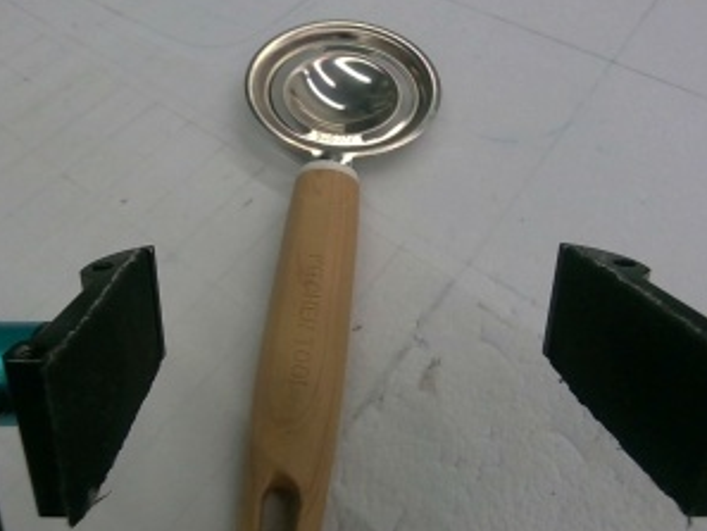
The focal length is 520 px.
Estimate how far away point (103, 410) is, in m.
0.073
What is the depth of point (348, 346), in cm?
15.2
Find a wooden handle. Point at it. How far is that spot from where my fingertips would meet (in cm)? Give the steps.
Where the fingertips would meet: pixel (340, 284), depth ≈ 11.2 cm
Wooden handle: pixel (305, 344), depth ≈ 13.4 cm
Forward = object depth − fingertip depth = 13.4 − 11.2 = 2.2 cm
Right of the fingertips ≈ -0.7 cm
Down from the fingertips ≈ 1.7 cm
Straight-line distance = √(forward² + right² + down²) = √(2.2² + (-0.7)² + 1.7²) = 2.9 cm
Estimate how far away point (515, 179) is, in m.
0.183
